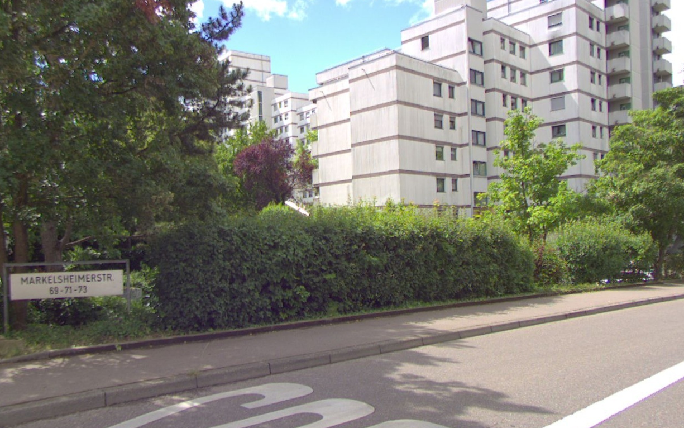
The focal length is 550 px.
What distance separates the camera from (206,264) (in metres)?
8.12

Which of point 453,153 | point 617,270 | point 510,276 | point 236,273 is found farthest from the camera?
point 453,153

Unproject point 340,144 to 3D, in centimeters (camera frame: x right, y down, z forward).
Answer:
(-30, -630, 5380)

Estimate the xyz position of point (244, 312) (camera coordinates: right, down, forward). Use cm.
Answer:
(-156, 151, 867)

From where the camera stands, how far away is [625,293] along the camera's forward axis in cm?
1689

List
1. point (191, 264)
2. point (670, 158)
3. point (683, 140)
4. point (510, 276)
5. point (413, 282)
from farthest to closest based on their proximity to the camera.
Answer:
point (683, 140), point (670, 158), point (510, 276), point (413, 282), point (191, 264)

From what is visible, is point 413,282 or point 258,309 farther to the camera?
point 413,282

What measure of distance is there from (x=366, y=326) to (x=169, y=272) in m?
3.44

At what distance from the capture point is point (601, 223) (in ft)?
79.3

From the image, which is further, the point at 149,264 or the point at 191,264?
the point at 149,264

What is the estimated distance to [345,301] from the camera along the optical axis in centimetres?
1062

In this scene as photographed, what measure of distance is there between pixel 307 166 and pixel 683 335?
54047 millimetres

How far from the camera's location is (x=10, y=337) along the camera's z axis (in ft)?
22.6

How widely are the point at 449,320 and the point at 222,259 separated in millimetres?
4479

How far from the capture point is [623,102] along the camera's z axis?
217ft

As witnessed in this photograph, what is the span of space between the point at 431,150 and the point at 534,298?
3586cm

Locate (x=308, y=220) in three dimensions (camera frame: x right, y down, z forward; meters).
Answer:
(-0.65, 0.11, 10.39)

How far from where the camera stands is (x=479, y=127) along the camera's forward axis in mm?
54056

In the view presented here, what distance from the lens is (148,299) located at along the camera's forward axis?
29.1ft

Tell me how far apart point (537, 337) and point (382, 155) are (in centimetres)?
3914

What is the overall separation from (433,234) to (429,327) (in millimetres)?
3683

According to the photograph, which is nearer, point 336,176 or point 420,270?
point 420,270

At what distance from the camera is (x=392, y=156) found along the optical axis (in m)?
47.1
